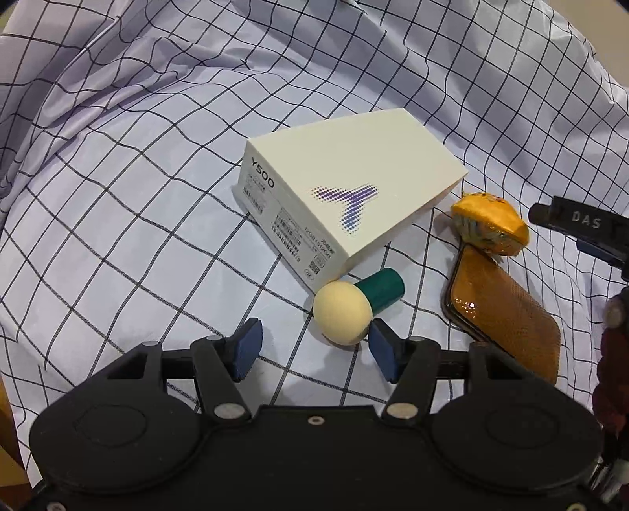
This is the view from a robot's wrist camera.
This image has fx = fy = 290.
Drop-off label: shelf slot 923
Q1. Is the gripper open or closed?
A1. The gripper is open, with a gap between its two fingertips.

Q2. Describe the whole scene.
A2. A black gripper reaches over a white cloth with a dark grid pattern. On the cloth are a white box with a purple dotted logo, a cream rounded piece with a green cylindrical end, a shiny brown flat rectangular item and a small yellow-orange object. Part of another black device shows at the right edge.

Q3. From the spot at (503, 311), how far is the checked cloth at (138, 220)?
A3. 11.4 inches

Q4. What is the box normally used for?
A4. It is normally used for packaging and protecting a product.

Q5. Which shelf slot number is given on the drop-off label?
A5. Slot 923

